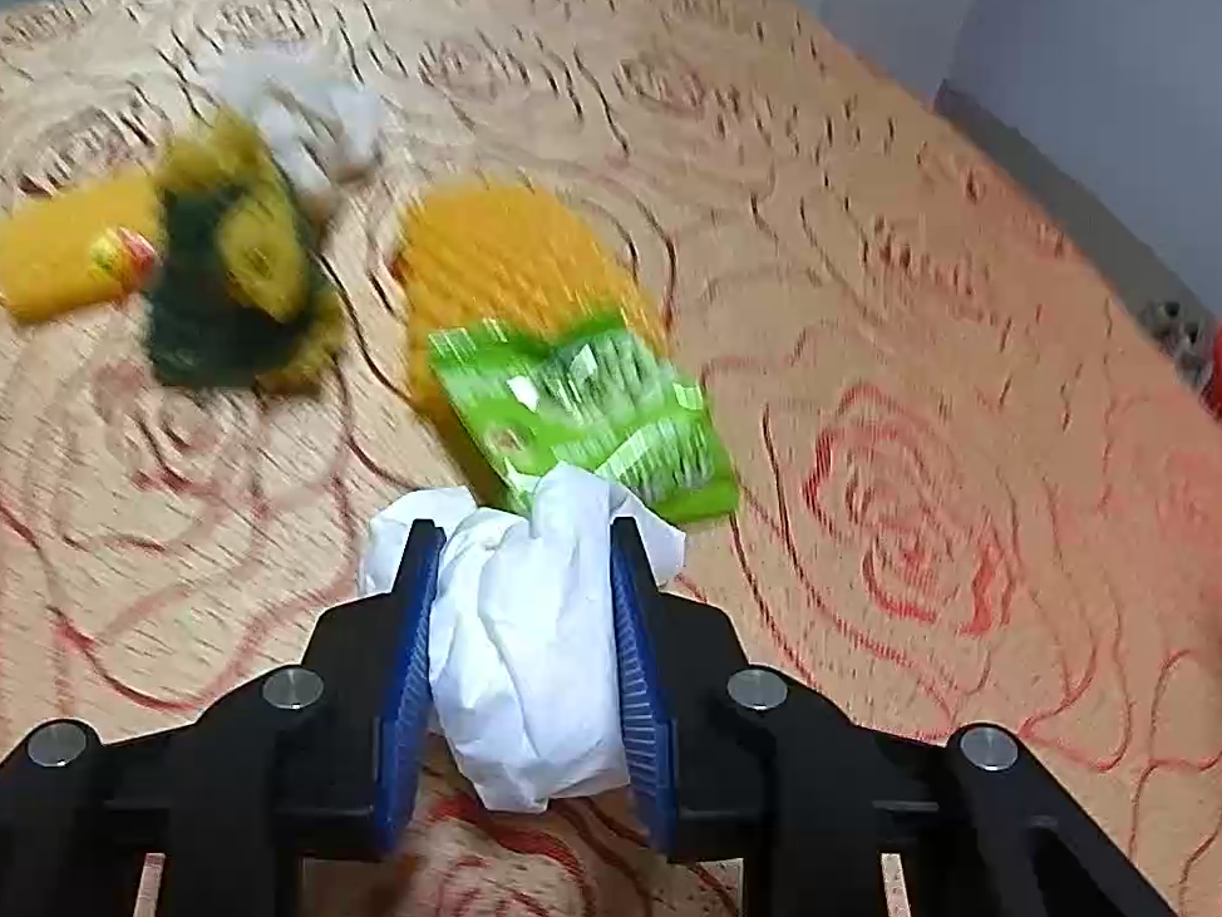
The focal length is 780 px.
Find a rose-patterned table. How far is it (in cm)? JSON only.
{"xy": [956, 302], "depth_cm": 24.8}
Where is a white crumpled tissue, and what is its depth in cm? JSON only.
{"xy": [351, 124], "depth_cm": 24.9}
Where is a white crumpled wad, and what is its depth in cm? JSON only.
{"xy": [523, 654], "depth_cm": 10.1}
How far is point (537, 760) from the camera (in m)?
0.09
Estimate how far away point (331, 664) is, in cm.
8.3
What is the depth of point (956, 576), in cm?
16.7
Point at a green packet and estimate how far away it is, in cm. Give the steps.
Location: (580, 415)
Opposite edges: (469, 430), (712, 416)
Apparent span = √((712 - 469)² + (430 - 416)²) = 243 px
Actual span ≈ 5.2 cm
Depth = focal length × actual span / apparent span = 780 × 5.2 / 243 = 16.7 cm
